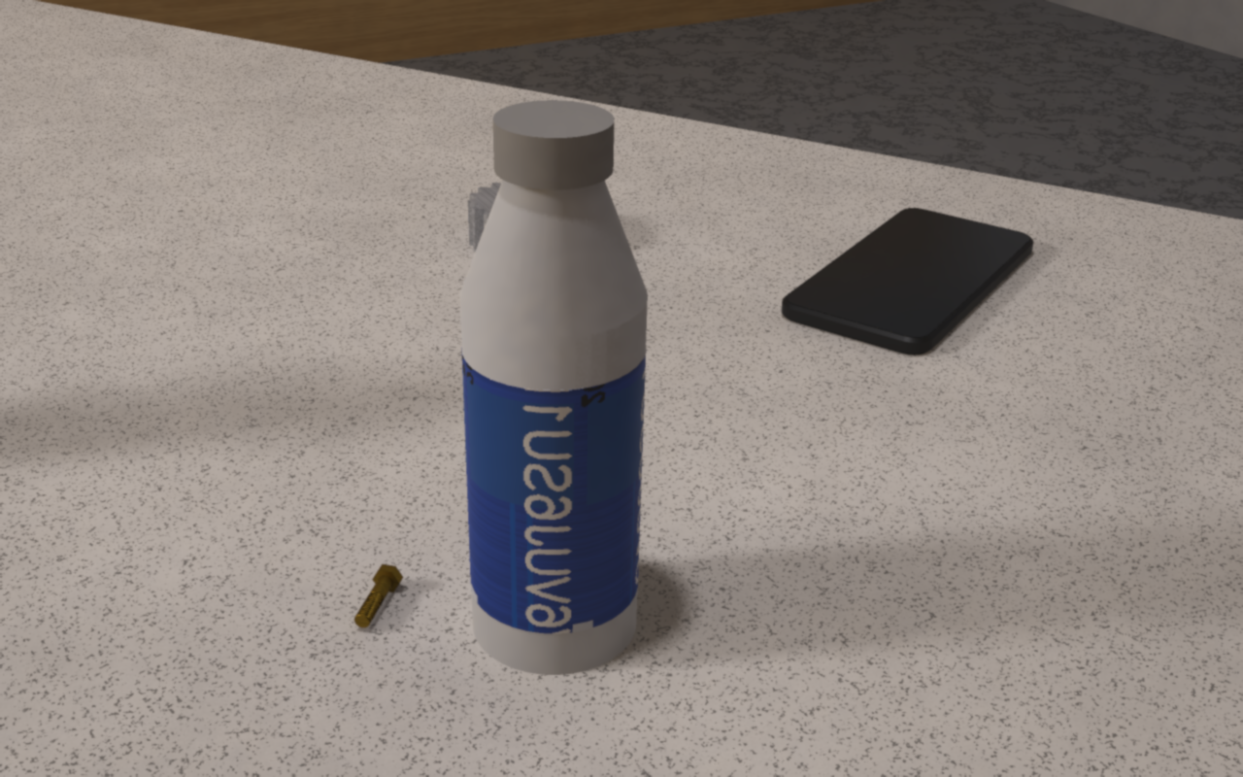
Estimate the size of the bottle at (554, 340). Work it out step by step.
Physical size ≈ 16.1 cm
Edges: (554, 100), (554, 674)
Size in the image = 674 − 100 = 574 px
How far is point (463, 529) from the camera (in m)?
0.45
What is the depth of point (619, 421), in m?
0.36
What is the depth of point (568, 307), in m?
0.34
